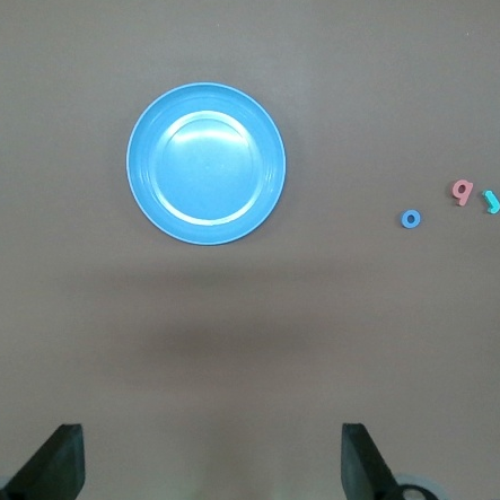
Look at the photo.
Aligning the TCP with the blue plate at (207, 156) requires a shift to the left.
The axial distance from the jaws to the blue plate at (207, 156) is 410 millimetres.
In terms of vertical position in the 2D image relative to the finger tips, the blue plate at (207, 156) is further up.
